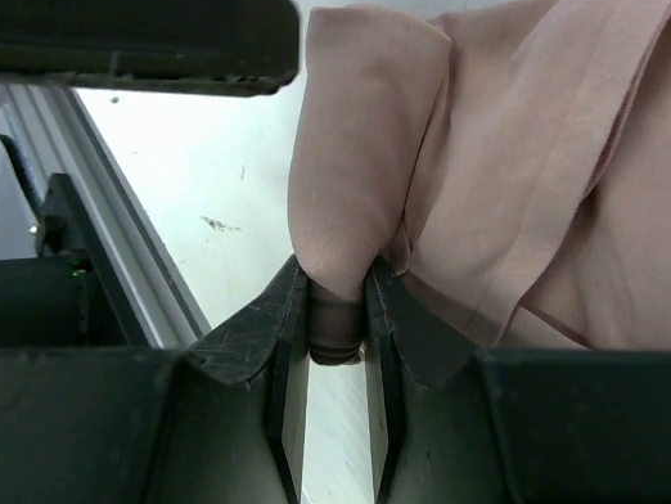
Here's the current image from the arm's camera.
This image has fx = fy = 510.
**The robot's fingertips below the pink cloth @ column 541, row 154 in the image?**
yes

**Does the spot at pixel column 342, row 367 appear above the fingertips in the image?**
no

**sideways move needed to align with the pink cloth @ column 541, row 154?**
4.3 cm to the right

